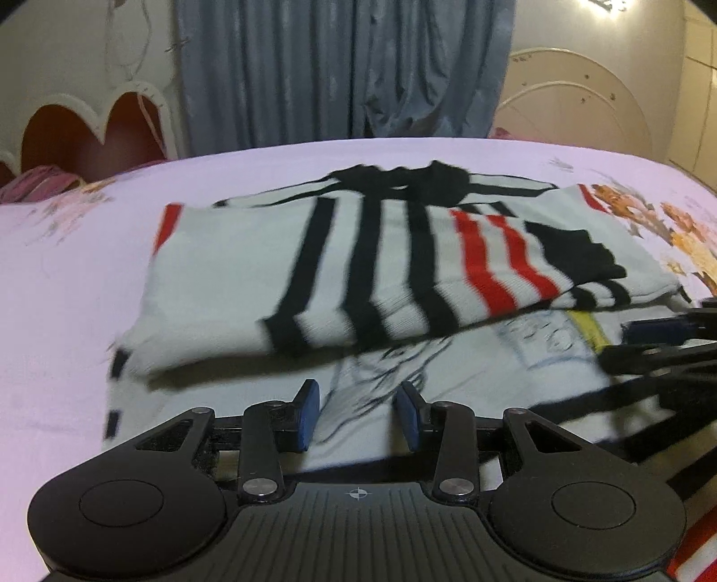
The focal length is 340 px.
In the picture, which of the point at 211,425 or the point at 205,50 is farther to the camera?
the point at 205,50

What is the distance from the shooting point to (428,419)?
0.101 metres

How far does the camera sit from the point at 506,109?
1.364 m

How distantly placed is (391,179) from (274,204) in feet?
0.386

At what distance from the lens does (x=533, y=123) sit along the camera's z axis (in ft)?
4.664

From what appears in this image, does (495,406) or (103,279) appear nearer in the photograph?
(495,406)

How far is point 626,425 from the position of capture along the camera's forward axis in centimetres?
12.9

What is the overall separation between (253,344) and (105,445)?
0.312 ft

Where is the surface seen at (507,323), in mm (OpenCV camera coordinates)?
(85, 6, 180)

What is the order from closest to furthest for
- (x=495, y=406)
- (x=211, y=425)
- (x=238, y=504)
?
1. (x=238, y=504)
2. (x=211, y=425)
3. (x=495, y=406)

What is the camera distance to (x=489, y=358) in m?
0.161

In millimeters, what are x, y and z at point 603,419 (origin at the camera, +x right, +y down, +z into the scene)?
(125, 56, 133)

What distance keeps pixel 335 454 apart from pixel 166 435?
2.73 inches

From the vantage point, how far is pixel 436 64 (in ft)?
3.519

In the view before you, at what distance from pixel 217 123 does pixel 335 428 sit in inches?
59.11

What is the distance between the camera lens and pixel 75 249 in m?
0.243

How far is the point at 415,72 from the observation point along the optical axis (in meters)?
1.150
